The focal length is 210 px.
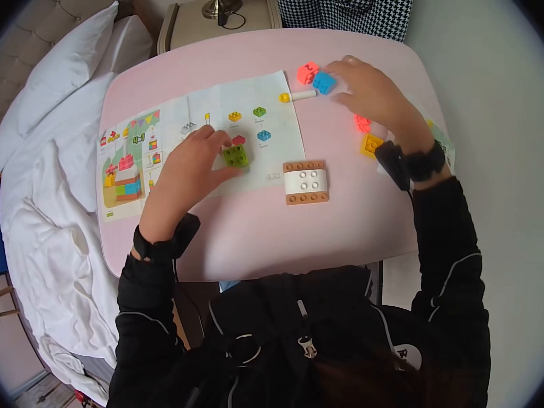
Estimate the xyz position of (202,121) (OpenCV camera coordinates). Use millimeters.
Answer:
(-116, -140, 321)

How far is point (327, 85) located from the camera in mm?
292

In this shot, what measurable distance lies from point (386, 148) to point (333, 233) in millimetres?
153

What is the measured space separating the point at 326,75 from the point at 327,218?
0.236 metres

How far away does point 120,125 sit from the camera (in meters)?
0.326

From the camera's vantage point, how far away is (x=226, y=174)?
0.280 m

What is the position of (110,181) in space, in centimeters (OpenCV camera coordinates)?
(-32.8, -5.0, 32.9)

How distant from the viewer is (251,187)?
12.74 inches

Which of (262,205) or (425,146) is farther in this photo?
(262,205)

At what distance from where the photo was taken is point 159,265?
0.727ft

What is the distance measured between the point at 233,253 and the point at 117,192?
0.264 meters

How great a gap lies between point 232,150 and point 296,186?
0.348 feet

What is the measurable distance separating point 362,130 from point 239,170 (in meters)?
0.212

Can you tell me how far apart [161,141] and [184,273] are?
0.236 m

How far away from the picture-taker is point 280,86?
12.36 inches

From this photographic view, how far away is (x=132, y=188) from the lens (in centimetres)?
32.7

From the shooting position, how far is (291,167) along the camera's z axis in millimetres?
308

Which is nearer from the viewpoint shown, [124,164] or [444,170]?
[444,170]

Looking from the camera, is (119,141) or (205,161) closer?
(205,161)

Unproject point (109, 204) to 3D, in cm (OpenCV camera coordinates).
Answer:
(-33.2, -0.3, 33.1)

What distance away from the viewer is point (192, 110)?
0.321 meters
